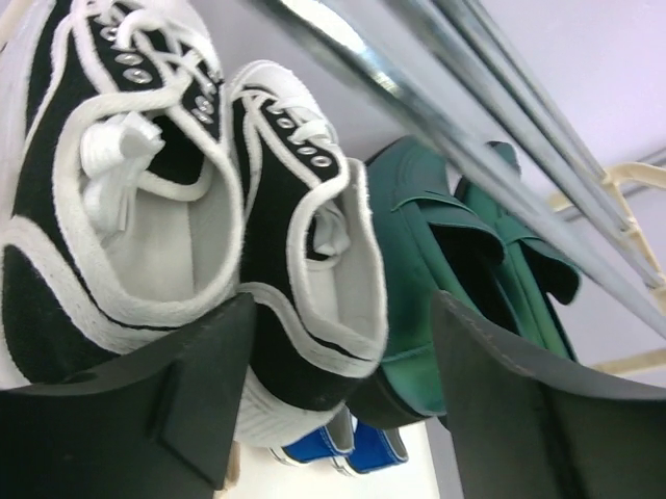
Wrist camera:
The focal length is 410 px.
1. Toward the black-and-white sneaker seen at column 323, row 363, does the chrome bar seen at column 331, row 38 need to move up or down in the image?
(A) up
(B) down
(B)
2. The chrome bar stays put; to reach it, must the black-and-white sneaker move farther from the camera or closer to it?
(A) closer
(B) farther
(A)
